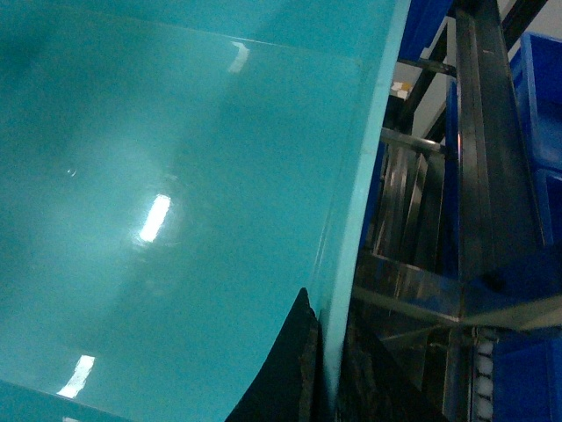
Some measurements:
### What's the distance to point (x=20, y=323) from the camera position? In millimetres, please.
172 millimetres.

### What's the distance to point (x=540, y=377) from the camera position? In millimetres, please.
482 millimetres.

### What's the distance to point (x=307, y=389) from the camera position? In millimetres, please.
65 millimetres.

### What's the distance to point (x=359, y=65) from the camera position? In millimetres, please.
208 millimetres.

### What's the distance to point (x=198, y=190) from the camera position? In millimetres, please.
191 millimetres.

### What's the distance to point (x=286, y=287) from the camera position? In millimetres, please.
172 millimetres.

